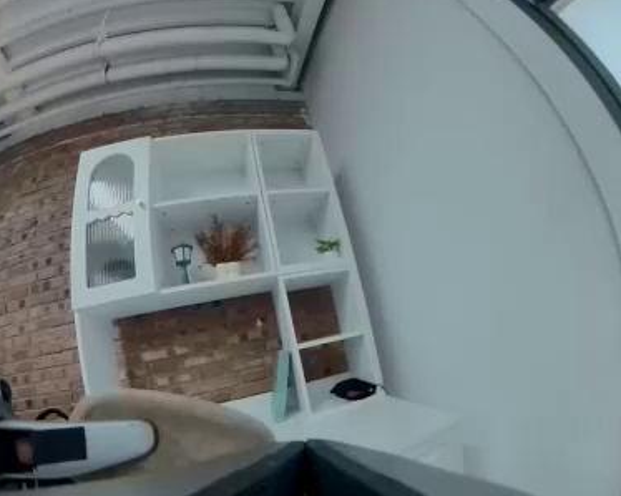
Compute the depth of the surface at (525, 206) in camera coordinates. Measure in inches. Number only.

19.9

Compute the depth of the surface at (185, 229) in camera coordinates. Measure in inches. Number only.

38.9

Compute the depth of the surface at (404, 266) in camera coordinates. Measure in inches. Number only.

36.8

